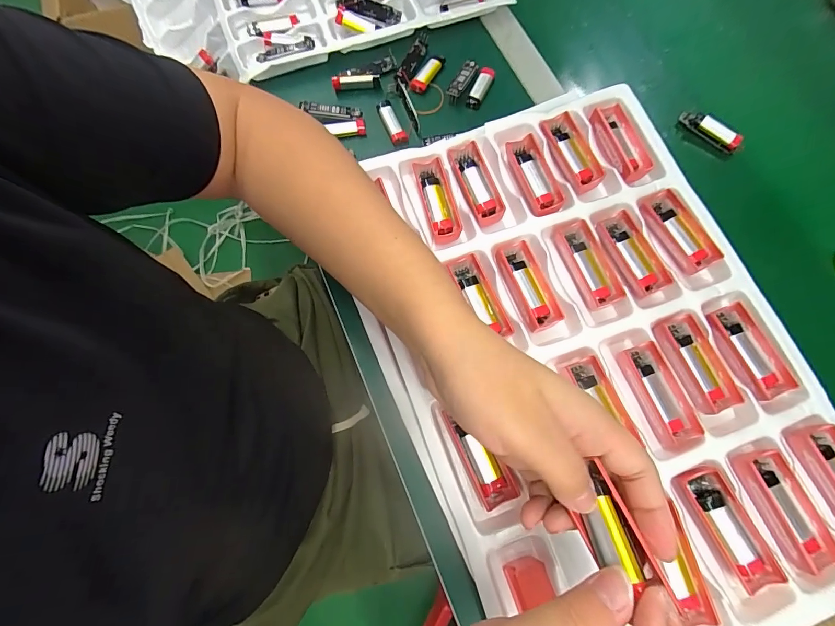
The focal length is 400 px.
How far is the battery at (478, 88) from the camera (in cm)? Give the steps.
Edge pixels: (490, 68), (470, 108)
Real span ≈ 5.3 cm
Apparent span = √((490 - 470)² + (108 - 68)²) = 45 px
Depth = focal length × real span / apparent span = 400 × 5.3 / 45 = 47.1 cm
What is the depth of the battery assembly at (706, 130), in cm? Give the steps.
Edge pixels: (682, 113), (739, 148)
Real span ≈ 7.5 cm
Apparent span = √((739 - 682)² + (148 - 113)²) = 67 px
Depth = focal length × real span / apparent span = 400 × 7.5 / 67 = 44.8 cm
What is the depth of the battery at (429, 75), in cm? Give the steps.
Edge pixels: (439, 57), (414, 92)
Real span ≈ 5.1 cm
Apparent span = √((439 - 414)² + (92 - 57)²) = 43 px
Depth = focal length × real span / apparent span = 400 × 5.1 / 43 = 47.4 cm
